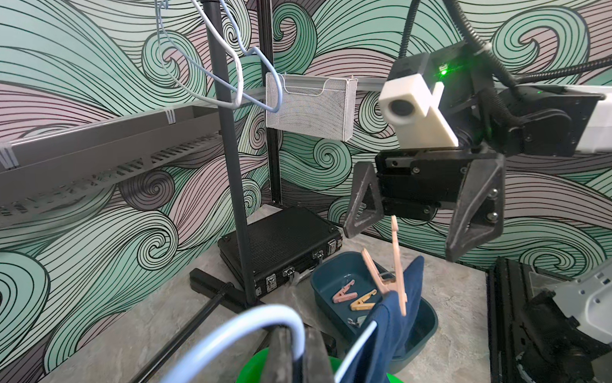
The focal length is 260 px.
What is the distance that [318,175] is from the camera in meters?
0.960

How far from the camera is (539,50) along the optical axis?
0.570 meters

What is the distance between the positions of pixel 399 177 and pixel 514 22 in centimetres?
55.3

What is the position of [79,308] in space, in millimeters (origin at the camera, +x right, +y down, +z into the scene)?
(-478, 230, 519)

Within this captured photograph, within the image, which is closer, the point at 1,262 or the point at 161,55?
the point at 1,262

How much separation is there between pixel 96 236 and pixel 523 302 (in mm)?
953

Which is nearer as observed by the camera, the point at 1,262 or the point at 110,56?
the point at 1,262

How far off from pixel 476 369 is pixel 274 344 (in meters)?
0.580

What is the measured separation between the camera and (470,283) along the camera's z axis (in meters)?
0.663

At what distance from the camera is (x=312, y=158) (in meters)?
0.945

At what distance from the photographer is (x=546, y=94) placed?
0.845 feet

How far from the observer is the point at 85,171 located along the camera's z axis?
35.3cm

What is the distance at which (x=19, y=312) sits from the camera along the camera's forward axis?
0.436 metres

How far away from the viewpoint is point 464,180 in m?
0.218

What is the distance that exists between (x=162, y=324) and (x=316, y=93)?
26.05 inches

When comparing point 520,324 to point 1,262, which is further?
point 520,324

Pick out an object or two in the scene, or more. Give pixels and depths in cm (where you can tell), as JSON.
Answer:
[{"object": "pale wire hanger", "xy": [248, 327]}, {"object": "black case", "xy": [280, 242], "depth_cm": 71.6}]

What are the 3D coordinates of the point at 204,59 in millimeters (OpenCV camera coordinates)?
(-272, -328, 675)
